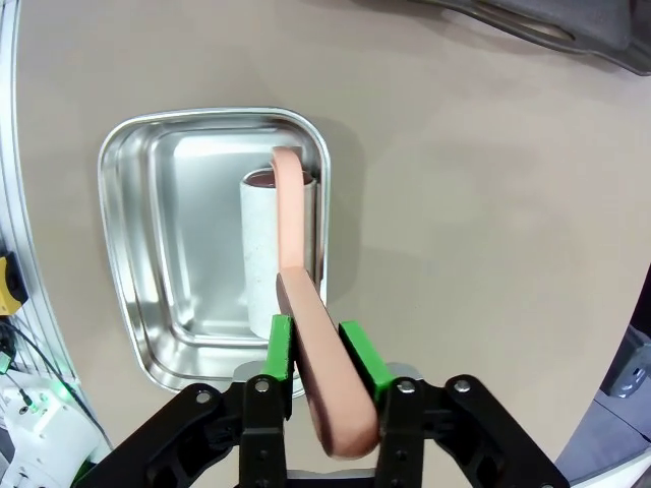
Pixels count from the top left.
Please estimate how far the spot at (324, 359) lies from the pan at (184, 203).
168 millimetres
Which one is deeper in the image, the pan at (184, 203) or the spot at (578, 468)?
The spot at (578, 468)
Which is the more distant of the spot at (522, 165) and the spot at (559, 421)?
The spot at (559, 421)
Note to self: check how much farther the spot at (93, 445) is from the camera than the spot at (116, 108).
305 millimetres
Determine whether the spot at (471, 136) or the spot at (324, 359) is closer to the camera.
The spot at (324, 359)
